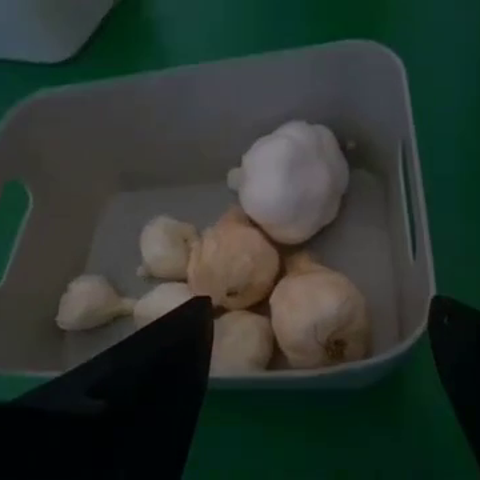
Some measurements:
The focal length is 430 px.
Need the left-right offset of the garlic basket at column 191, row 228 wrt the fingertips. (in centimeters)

6.4 to the left

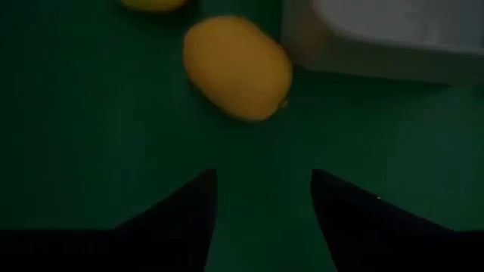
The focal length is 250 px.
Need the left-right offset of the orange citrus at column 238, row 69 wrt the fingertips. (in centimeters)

1.4 to the left

